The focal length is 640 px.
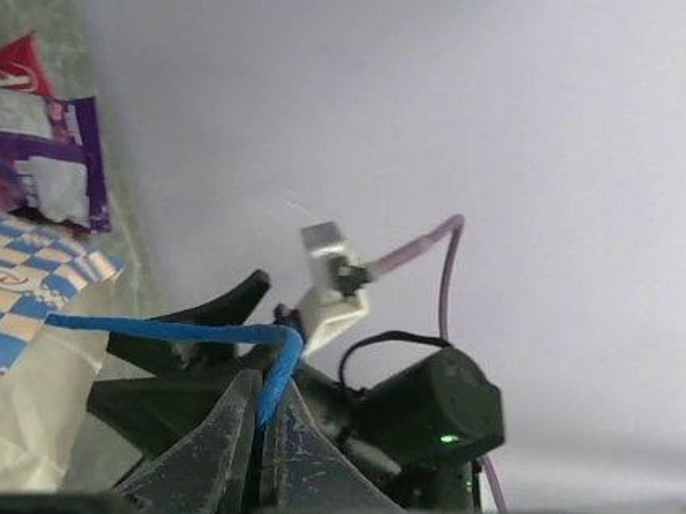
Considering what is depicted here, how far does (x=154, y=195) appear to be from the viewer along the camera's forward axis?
0.860 m

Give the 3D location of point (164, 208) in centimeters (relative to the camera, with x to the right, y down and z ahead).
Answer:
(-24.5, -6.6, 86.2)

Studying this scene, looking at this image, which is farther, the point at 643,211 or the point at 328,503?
the point at 643,211

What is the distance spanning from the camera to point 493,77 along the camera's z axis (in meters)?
0.737

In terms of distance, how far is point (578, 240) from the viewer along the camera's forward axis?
774mm

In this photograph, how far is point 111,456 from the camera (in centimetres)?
67.6

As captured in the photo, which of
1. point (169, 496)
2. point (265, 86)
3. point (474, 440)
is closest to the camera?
point (169, 496)

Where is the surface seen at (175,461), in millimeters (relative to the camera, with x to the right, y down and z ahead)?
(-24, 29, 88)

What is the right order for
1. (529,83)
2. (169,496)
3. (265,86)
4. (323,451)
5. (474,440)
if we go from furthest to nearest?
(265,86) > (529,83) > (474,440) > (323,451) > (169,496)

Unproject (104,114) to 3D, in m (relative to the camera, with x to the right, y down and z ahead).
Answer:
(-0.307, -0.183, 0.809)

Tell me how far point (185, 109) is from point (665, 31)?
0.551 m

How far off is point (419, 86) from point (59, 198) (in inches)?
16.53

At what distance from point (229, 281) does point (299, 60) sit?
0.303 m

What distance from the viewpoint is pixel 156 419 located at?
1.125 feet

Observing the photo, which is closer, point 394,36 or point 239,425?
point 239,425

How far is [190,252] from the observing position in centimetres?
87.1

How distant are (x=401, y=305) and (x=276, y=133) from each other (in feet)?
0.890

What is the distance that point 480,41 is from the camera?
2.398ft

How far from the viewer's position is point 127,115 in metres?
0.838

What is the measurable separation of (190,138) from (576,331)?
55.0cm

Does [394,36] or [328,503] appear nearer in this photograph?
[328,503]

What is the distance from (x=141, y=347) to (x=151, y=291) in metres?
0.440

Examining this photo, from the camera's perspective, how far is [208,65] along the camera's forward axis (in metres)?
0.801
